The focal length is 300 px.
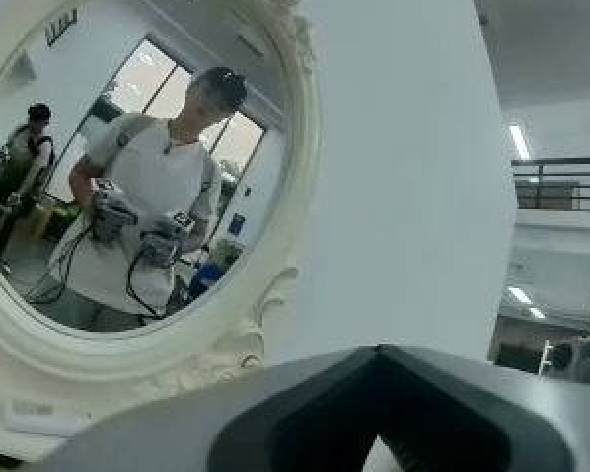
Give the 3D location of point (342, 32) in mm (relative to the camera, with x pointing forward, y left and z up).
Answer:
(569, -88, 451)

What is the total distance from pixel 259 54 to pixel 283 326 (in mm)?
517

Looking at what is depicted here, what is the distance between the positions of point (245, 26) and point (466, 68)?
97.4 cm

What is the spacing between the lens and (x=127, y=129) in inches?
17.21

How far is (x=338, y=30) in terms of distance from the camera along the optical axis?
0.563 m

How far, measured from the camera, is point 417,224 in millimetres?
809

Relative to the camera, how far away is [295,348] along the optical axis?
601 mm

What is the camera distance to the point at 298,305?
0.594 m

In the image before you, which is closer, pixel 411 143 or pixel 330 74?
pixel 330 74

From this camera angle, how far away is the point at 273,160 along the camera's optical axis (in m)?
0.557

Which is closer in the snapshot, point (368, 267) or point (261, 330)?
point (261, 330)

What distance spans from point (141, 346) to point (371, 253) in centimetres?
50.6

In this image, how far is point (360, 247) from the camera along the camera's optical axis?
67.2 centimetres

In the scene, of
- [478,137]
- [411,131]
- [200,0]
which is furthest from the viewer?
[478,137]

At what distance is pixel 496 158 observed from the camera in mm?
1222

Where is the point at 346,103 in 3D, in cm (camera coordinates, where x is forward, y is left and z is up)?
(60.1, -10.4, 28.8)

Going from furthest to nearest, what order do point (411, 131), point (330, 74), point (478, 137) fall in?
1. point (478, 137)
2. point (411, 131)
3. point (330, 74)

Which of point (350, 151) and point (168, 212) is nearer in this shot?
point (168, 212)

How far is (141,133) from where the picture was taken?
0.449 metres

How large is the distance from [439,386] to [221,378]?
1.558 feet

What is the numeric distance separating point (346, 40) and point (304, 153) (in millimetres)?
305

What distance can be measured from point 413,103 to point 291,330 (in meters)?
0.678

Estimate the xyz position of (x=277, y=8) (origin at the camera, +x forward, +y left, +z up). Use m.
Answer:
(0.446, 0.049, 0.395)
